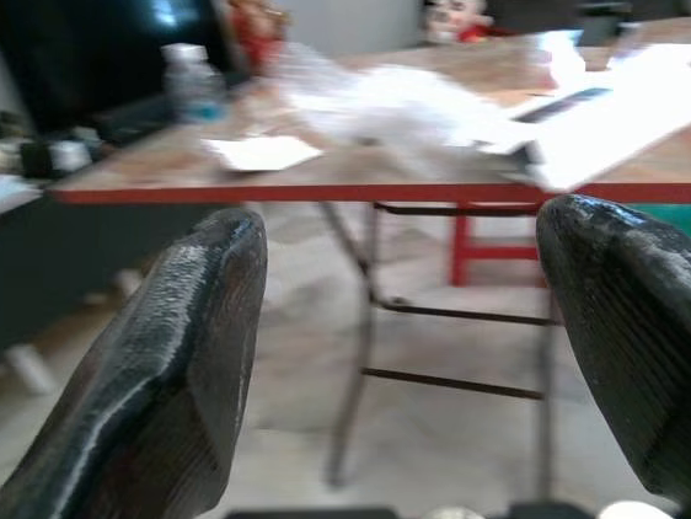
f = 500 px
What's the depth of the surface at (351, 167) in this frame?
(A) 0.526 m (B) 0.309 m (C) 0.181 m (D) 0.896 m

A

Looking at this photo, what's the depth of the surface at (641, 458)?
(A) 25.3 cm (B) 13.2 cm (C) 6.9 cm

C

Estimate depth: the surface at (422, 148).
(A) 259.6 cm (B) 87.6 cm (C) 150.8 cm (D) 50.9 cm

D

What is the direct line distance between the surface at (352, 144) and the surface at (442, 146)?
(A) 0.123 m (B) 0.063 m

A

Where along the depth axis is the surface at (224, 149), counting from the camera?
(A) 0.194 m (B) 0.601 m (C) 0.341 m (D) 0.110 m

B

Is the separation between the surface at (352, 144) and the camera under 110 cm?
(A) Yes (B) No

A

